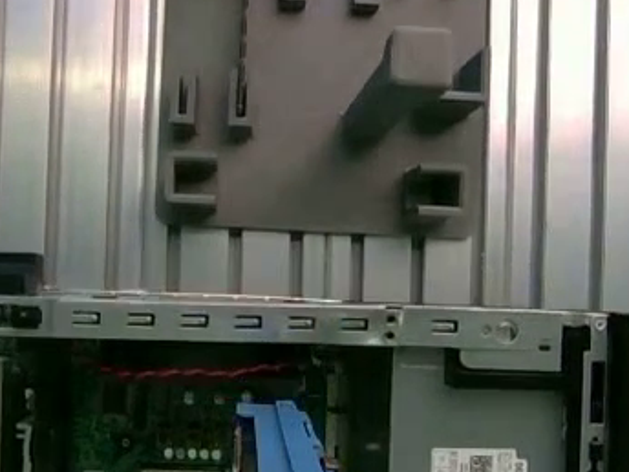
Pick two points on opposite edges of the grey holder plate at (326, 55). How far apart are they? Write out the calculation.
True size ~ 19.9 cm
Edge pixels: (164, 55), (487, 67)
Size in the image = sqrt((487 - 164)**2 + (67 - 55)**2) = 323 px
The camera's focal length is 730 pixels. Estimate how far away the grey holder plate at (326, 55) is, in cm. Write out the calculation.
Distance = focal length * true size / size in the image = 730 * 19.9 / 323 = 45.0 cm
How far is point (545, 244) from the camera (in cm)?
47.5
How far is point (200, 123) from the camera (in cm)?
45.9
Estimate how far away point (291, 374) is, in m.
0.452
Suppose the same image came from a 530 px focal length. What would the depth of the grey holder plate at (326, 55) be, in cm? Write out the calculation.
Distance = focal length * true size / size in the image = 530 * 19.9 / 323 = 32.7 cm
